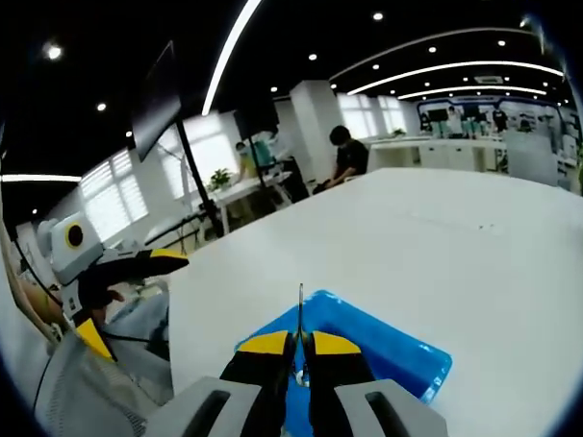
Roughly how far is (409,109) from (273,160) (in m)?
6.58

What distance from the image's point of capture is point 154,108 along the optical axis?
2.073 ft

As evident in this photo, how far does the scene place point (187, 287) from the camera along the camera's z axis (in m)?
0.43

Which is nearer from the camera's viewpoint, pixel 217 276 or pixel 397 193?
pixel 217 276

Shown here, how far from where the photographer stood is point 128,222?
3213mm

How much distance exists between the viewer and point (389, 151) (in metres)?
3.13

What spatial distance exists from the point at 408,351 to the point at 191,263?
0.61 meters

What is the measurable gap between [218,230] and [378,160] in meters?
3.02

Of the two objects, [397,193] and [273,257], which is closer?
[273,257]

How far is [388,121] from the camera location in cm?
534.7

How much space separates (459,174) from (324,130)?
11.232ft

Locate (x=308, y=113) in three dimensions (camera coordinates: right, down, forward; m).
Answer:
(0.324, -2.137, 3.727)

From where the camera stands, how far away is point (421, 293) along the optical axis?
0.723ft

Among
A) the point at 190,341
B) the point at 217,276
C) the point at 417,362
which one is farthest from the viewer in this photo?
the point at 217,276

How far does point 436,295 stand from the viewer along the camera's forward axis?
0.20 metres

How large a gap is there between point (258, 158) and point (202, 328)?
70.57 inches

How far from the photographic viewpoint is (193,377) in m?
0.18

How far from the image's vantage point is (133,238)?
3.29 meters

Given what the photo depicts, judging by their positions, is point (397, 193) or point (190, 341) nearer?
point (190, 341)

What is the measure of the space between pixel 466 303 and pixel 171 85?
95.4 cm

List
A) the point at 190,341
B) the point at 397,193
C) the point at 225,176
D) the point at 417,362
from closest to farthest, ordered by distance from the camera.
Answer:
the point at 417,362 < the point at 190,341 < the point at 397,193 < the point at 225,176

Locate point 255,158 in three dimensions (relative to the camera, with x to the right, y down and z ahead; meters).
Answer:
(-0.339, -0.563, 1.834)

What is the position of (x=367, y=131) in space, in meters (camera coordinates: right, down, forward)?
(2.139, -2.528, 5.113)
